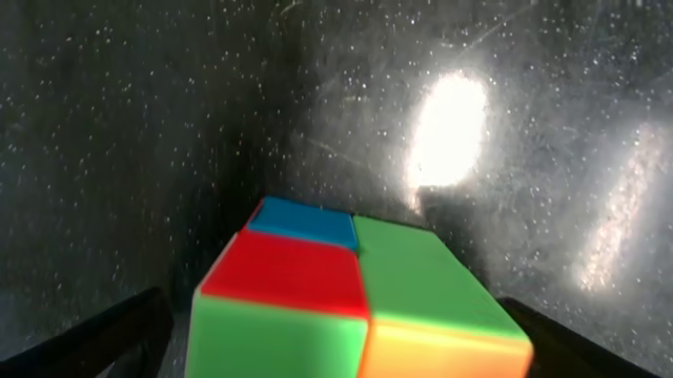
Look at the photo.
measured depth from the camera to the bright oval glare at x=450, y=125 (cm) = 9.4
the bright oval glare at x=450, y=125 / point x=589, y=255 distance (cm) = 6.1
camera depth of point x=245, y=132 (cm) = 9.2
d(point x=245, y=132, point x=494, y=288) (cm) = 8.7
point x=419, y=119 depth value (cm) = 9.3
